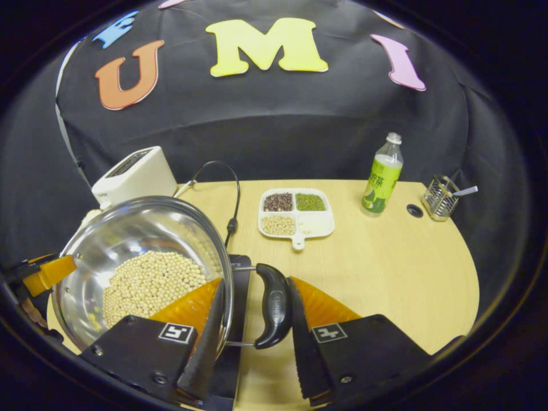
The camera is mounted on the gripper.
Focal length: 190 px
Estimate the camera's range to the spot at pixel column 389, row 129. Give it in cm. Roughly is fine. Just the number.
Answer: 50
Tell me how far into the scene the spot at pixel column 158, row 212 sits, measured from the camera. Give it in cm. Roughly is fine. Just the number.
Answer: 20
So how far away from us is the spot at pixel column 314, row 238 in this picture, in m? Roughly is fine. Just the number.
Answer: 0.35
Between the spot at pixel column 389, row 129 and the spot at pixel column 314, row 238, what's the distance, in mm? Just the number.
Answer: 530
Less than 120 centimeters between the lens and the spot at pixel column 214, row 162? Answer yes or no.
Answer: yes
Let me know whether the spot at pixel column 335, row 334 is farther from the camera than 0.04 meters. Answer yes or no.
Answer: yes
